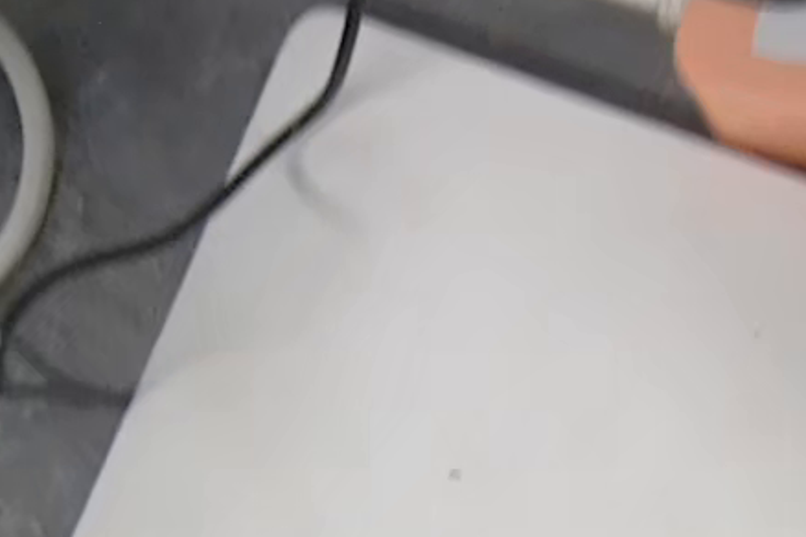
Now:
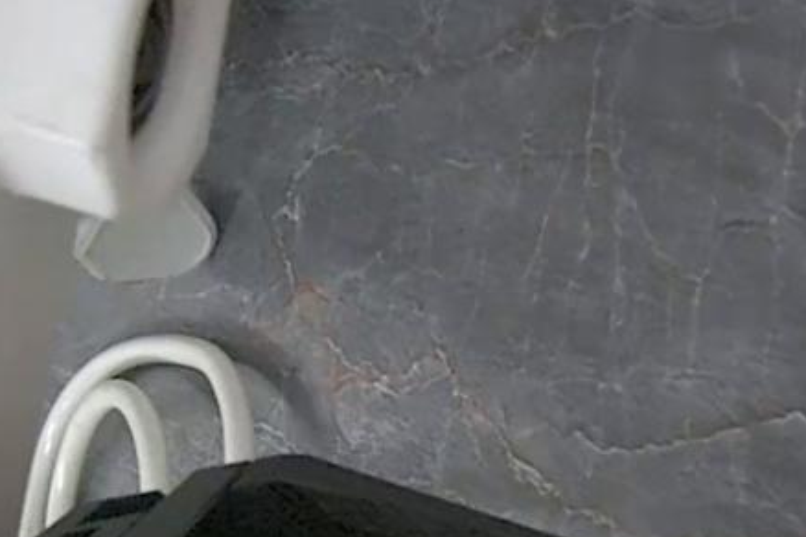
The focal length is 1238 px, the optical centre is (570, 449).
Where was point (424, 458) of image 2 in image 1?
out of view
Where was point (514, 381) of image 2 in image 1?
out of view
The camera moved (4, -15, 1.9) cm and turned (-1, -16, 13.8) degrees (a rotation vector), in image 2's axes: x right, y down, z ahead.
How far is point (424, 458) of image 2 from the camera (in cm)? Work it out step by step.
Match in image 1: out of view, so can't triangulate
Depth by eye ≈ 27.0 cm
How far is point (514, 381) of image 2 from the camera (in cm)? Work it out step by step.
Match in image 1: out of view, so can't triangulate
Depth by eye ≈ 25.4 cm
